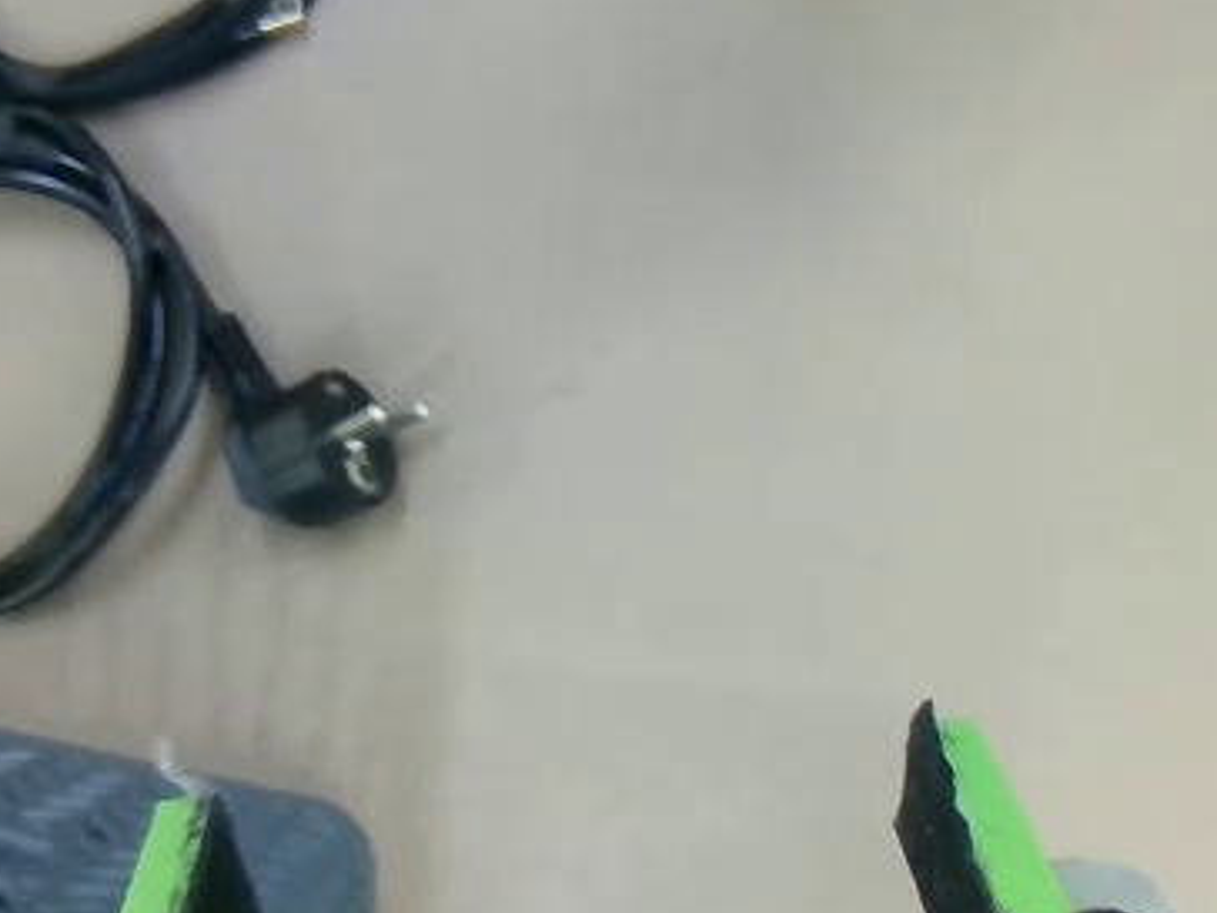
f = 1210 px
**Question:** What's the depth of the plug seen at (309, 449) in this frame?
a: 8.2 inches b: 11.6 inches
**Answer:** b

**Question:** Verify: width of the plug seen at (309, 449) > 3 inches?
a: Yes b: No
**Answer:** b

